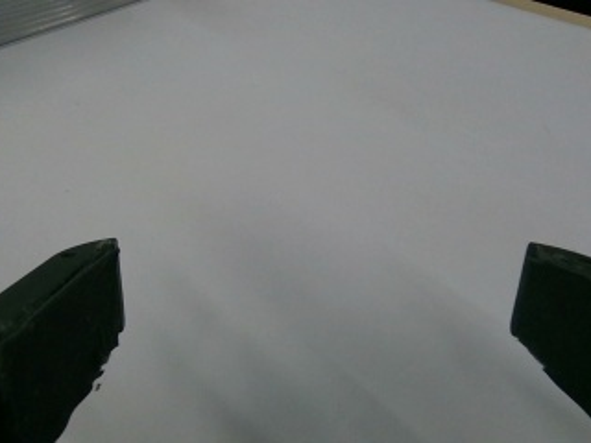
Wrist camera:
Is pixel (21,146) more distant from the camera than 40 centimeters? no
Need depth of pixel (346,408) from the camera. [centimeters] 12.6
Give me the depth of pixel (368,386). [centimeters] 13.1
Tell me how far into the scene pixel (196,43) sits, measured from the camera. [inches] 11.1
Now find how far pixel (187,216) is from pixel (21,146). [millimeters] 107
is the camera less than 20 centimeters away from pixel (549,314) yes
